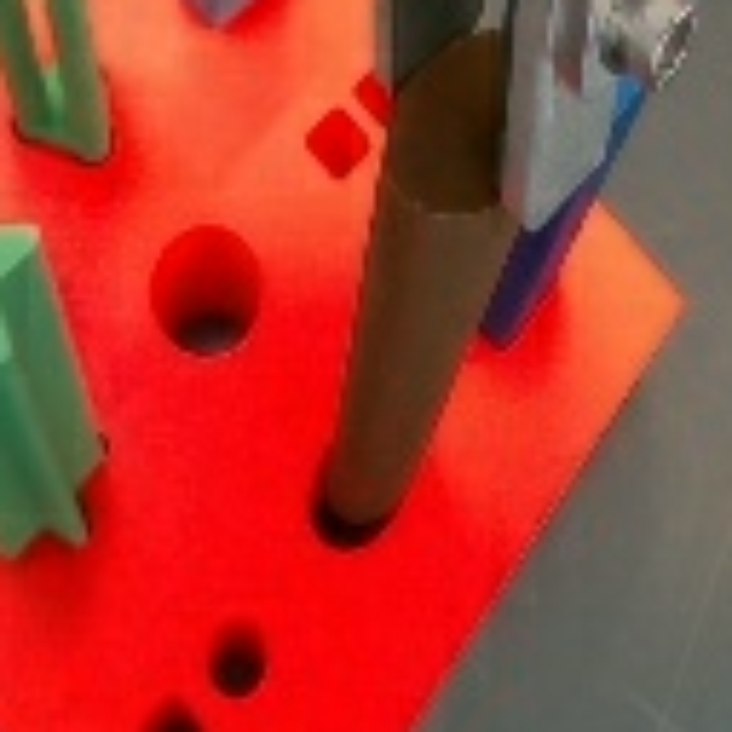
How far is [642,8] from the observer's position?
100 millimetres

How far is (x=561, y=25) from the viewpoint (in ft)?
0.353

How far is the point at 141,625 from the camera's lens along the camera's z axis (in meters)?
0.264

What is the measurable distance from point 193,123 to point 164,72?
1.9 centimetres

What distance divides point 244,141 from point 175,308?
5.0 centimetres

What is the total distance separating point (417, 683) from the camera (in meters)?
0.269

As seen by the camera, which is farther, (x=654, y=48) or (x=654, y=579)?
(x=654, y=579)

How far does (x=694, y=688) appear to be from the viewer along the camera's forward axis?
32.8 centimetres

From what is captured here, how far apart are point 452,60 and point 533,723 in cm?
21.8

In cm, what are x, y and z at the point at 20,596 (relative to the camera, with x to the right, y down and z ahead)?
(-9.7, 4.8, 26.3)

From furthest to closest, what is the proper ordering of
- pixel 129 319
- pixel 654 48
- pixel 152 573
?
1. pixel 129 319
2. pixel 152 573
3. pixel 654 48

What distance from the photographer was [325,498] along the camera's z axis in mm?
290

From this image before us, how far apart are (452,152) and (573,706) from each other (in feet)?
0.715

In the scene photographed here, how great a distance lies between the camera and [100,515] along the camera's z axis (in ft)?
0.893

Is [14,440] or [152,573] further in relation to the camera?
[152,573]

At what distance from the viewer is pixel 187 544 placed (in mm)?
273

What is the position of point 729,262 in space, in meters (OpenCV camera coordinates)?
(0.160, -0.034, 0.386)

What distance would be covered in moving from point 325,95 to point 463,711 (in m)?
0.170

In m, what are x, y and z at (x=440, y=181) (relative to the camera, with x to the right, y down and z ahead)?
(0.012, -0.022, 0.145)

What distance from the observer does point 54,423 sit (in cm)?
23.2

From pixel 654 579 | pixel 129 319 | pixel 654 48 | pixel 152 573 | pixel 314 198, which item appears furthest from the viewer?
pixel 654 579

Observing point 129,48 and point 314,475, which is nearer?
point 314,475

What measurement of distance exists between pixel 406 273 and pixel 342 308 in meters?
0.140
